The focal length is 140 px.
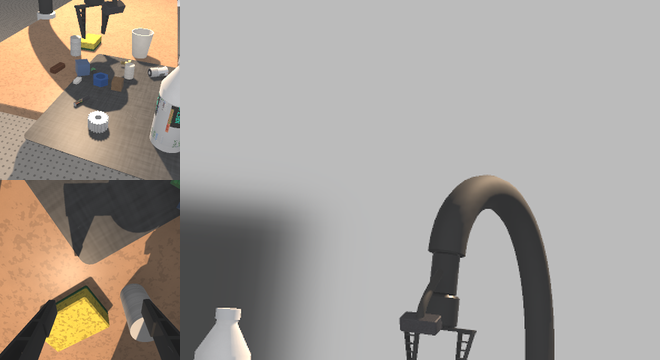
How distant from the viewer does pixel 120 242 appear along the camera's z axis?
0.15 meters

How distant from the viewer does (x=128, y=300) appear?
153 millimetres

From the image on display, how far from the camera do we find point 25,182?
135 mm

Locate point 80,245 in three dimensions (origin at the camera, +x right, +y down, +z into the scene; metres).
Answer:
(-0.010, -0.028, 0.157)

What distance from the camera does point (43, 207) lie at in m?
0.14

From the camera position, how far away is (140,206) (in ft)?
0.45

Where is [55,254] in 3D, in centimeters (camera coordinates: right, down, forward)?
(-4.0, -1.8, 16.5)

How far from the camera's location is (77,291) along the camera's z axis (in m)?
0.18

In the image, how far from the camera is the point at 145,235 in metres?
0.15

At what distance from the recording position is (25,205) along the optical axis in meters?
0.14

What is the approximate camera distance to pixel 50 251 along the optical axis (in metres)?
0.16
